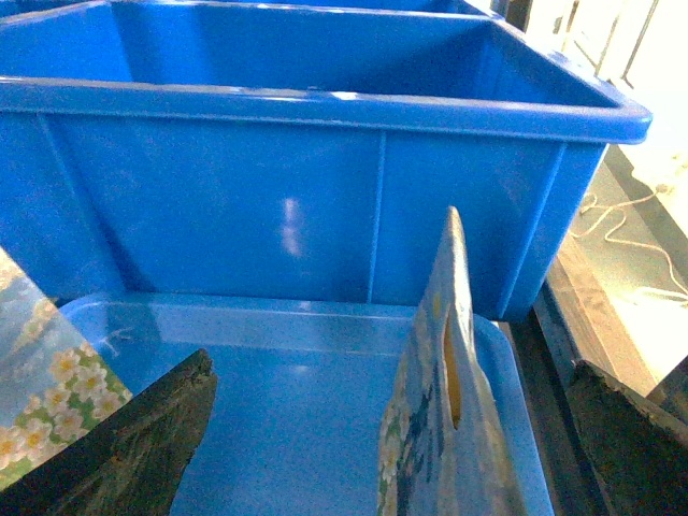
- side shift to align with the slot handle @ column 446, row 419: right: 1.9 centimetres
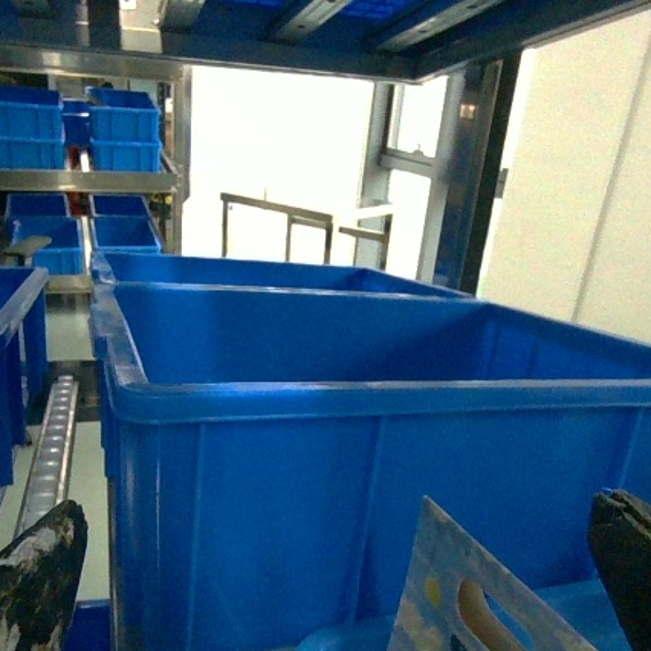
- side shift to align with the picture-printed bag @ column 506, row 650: right: 6.9 centimetres
